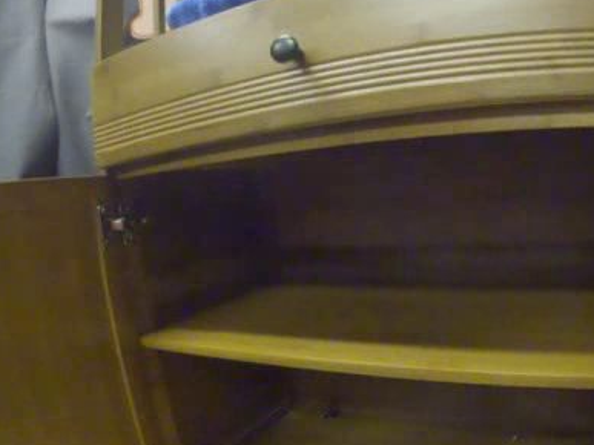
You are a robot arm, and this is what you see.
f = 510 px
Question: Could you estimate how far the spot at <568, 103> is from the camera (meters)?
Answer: The camera is 0.277 m from the spot at <568, 103>.

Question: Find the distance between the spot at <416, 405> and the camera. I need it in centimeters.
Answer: Looks like 67.5 cm.

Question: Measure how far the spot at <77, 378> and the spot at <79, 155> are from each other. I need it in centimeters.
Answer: About 49.7 cm apart.

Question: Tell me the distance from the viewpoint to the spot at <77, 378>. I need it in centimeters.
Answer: 43.6 cm.

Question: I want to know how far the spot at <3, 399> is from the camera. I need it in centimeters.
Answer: 36.1 cm.

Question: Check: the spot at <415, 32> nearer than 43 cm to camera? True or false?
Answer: true

